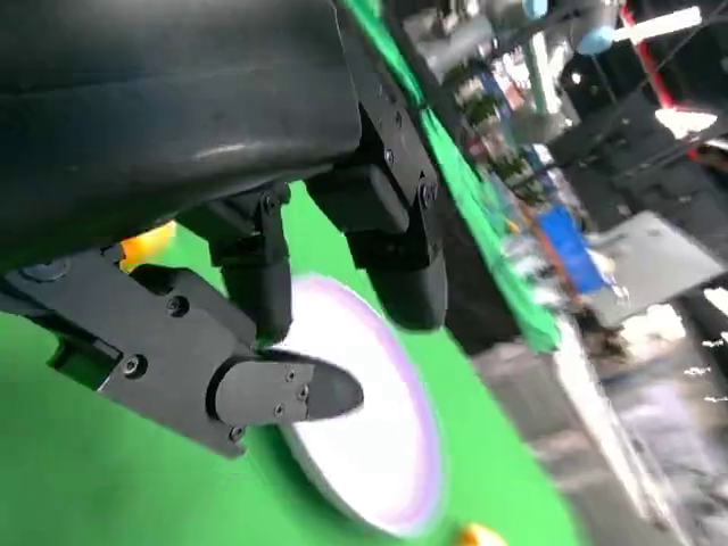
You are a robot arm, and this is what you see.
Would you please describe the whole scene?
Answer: A black mechanical hand with jointed fingers reaches over a bright green surface, where there are a pale round item and some orange objects. Beyond the edge of the surface is a blurry, cluttered indoor space with bright lights. The view is tilted.
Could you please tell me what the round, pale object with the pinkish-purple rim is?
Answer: A plate
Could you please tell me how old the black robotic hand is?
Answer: I can't tell the hand's age from this photo.
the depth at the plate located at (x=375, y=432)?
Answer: 34.4cm
